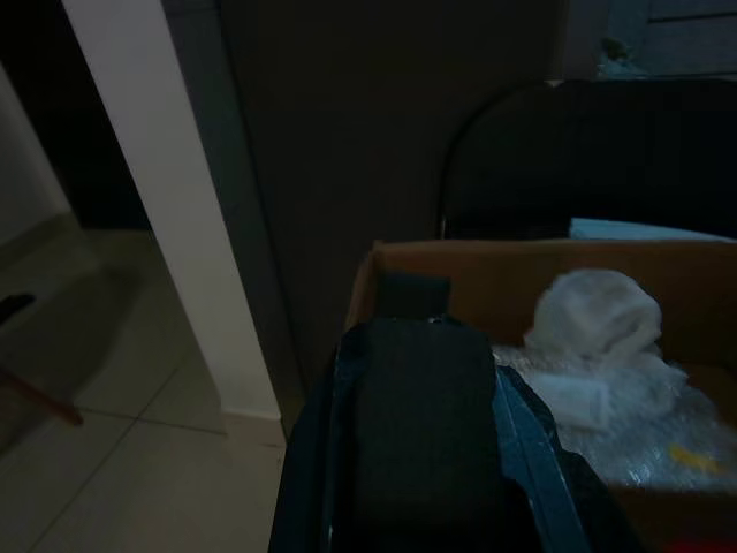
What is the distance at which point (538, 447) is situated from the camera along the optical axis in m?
0.07

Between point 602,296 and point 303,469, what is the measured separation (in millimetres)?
519

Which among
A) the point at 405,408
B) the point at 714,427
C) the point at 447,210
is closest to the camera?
the point at 405,408

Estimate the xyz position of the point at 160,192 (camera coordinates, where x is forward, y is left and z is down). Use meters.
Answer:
(0.689, 0.313, -0.121)

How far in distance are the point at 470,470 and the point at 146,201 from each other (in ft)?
2.43

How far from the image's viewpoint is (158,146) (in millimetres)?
641

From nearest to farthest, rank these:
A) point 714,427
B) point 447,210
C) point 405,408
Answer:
point 405,408, point 714,427, point 447,210

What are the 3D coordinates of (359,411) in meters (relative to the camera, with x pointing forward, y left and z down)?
(0.074, 0.002, 0.022)

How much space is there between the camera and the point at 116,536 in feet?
2.86

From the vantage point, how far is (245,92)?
694mm

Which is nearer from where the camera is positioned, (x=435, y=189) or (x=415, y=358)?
(x=415, y=358)

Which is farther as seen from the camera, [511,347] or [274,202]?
[274,202]

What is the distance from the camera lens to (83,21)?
558 mm

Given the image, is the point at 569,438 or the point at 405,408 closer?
the point at 405,408

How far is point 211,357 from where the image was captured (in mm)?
893

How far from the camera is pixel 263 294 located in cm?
84.8

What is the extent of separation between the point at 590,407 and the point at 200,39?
0.64 meters

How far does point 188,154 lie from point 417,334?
2.091 feet

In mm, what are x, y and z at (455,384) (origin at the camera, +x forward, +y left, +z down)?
(79, -14, 19)

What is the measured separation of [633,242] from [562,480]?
51.4 centimetres

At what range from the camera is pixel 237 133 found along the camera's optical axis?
2.348ft

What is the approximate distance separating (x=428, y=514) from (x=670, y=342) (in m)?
0.60

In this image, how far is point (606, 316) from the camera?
1.692 ft
